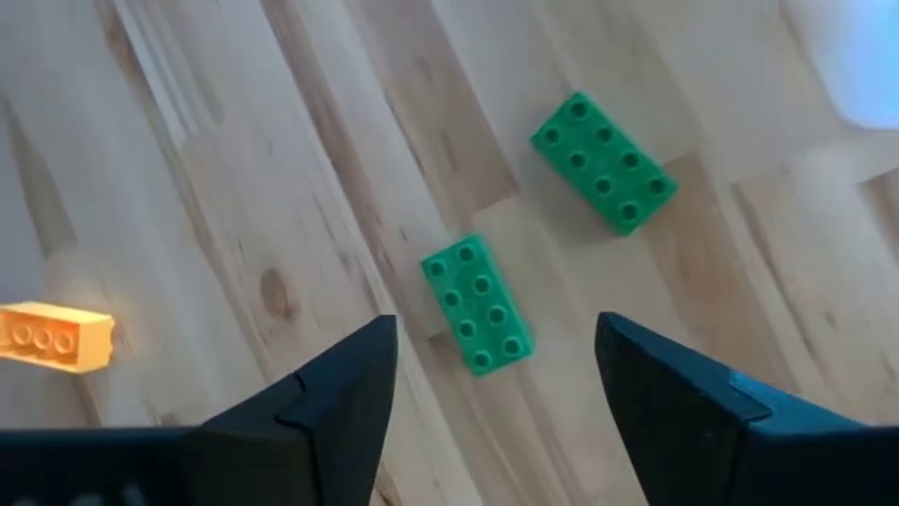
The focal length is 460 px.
(1) If someone looks at a mirrored copy of this photo, which side, right or left, should they search for the green block at x=585, y=146?
1) left
2) right
Solution: 1)
(2) From the camera's view, which way should the green block at x=585, y=146 not be slid if it is meant to get closer to the yellow-orange block at x=54, y=336 sideways: right or left?
1) right
2) left
Solution: 1)
(3) With y measured upward from the image's bottom edge, which of the green block at x=585, y=146 or the yellow-orange block at x=54, y=336 comes first when sorting by y ascending?
1) the yellow-orange block
2) the green block
Solution: 1)
